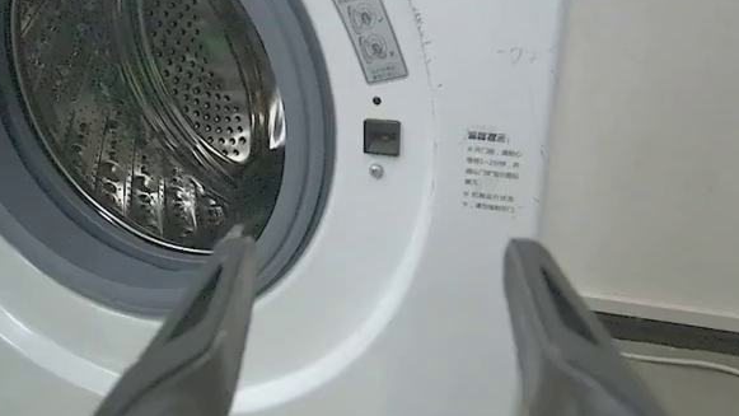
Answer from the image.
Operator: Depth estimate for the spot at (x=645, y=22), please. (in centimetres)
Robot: 77.2 centimetres
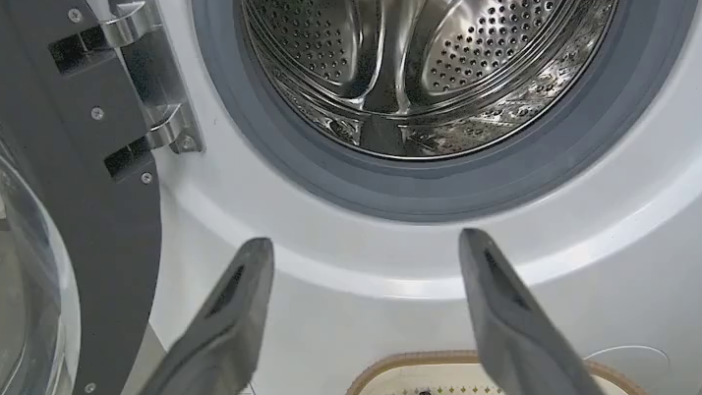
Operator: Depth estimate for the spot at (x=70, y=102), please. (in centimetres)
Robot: 28.9 centimetres
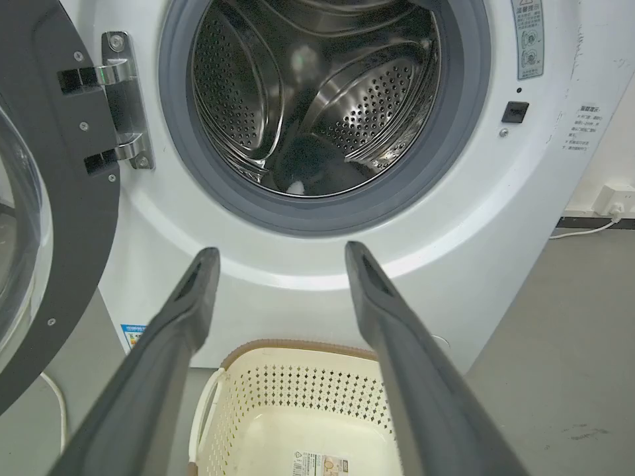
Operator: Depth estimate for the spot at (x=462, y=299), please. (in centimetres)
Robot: 49.3 centimetres
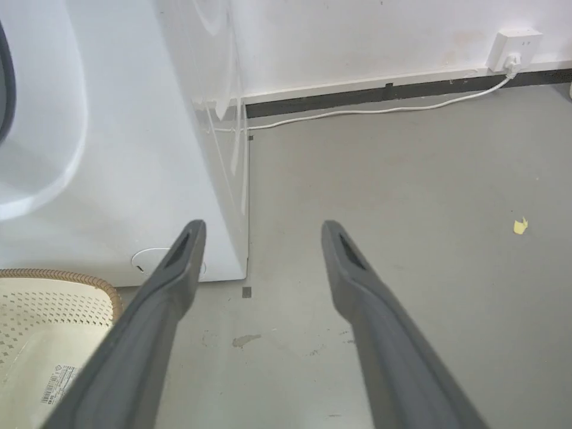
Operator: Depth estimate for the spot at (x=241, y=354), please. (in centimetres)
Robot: 44.6 centimetres
